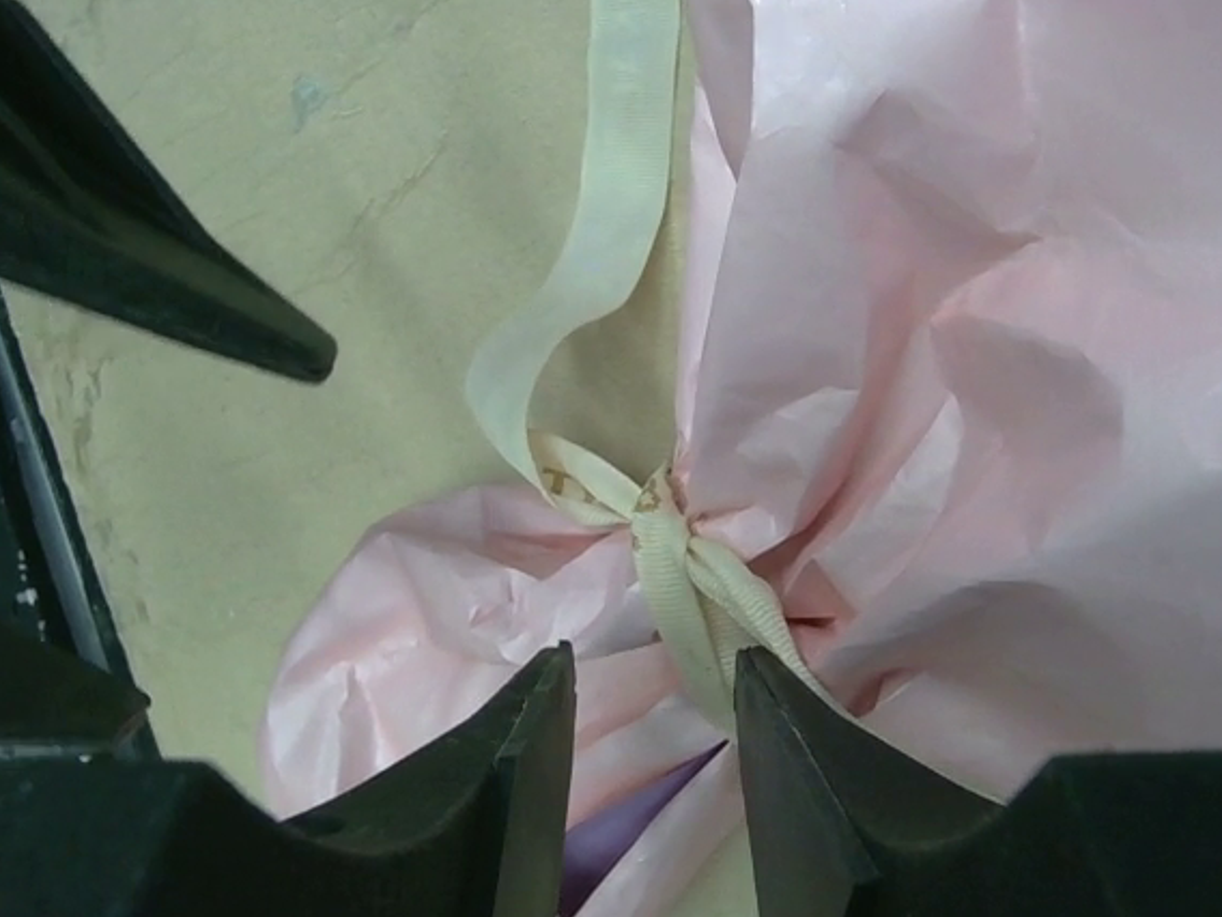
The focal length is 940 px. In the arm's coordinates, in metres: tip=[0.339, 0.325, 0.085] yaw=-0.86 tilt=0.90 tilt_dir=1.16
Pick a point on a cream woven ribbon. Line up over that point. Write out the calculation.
Cream woven ribbon: at (711, 603)
Where the gripper would land: (677, 659)
Offset right in the image ≈ 0.007 m
Offset up in the image ≈ 0.010 m
Image right, in the arm's axes = (cos(yaw), sin(yaw)) = (cos(-0.86), sin(-0.86)) = (0.652, -0.758)
Image up, in the arm's axes = (-sin(yaw), cos(yaw)) = (0.758, 0.652)
Move = offset right × image right + offset up × image up = 0.007 × (0.652, -0.758) + 0.010 × (0.758, 0.652) = (0.012, 0.001) m
Goal = tip + move = (0.339, 0.325) + (0.012, 0.001) = (0.351, 0.326) m
Length of the move = √(0.012² + 0.001²) = 0.012 m
Lined up already (within 0.02 m)? 0.012 < 0.02, so yes
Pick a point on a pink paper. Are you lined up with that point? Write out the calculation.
Pink paper: at (1124, 367)
Where the gripper would land: (677, 659)
Offset right in the image ≈ 0.069 m
Offset up in the image ≈ 0.040 m
Image right, in the arm's axes = (cos(yaw), sin(yaw)) = (cos(-0.86), sin(-0.86)) = (0.652, -0.758)
Image up, in the arm's axes = (-sin(yaw), cos(yaw)) = (0.758, 0.652)
Move = offset right × image right + offset up × image up = 0.069 × (0.652, -0.758) + 0.040 × (0.758, 0.652) = (0.075, -0.026) m
Goal = tip + move = (0.339, 0.325) + (0.075, -0.026) = (0.414, 0.299) m
Length of the move = √(0.075² + (-0.026)²) = 0.079 m
Lined up (within 0.02 m)? 0.079 ≥ 0.02, so no
